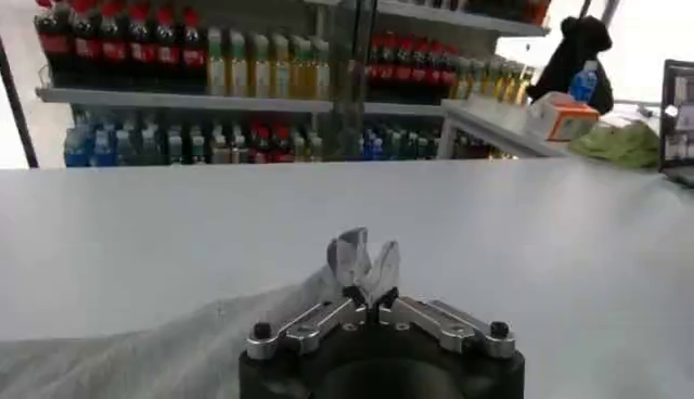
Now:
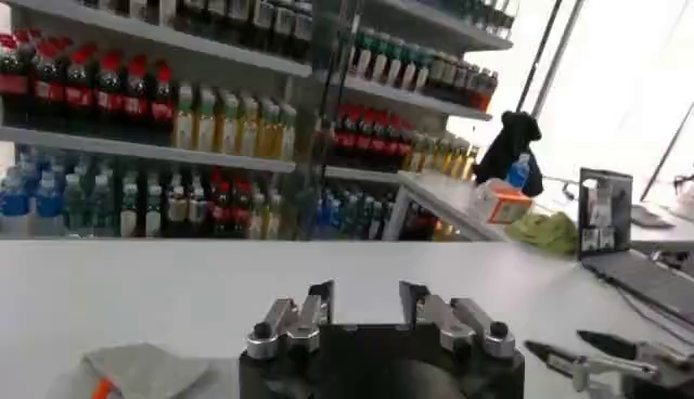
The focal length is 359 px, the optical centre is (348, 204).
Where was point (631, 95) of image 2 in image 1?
out of view
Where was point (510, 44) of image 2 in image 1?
out of view
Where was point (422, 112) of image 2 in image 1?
[467, 34]
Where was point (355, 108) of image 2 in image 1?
[391, 37]
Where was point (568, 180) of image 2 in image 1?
[644, 102]
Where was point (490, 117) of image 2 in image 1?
[547, 31]
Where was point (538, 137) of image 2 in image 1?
[607, 46]
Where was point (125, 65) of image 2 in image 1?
[153, 15]
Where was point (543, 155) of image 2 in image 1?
[613, 72]
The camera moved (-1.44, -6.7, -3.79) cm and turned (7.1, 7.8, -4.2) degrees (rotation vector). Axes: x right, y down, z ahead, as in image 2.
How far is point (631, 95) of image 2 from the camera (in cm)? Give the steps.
Same point in image 1: out of view, so can't triangulate
Estimated depth ≈ 309.3 cm
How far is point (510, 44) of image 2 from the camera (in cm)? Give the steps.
Same point in image 1: out of view, so can't triangulate
Estimated depth ≈ 169.7 cm
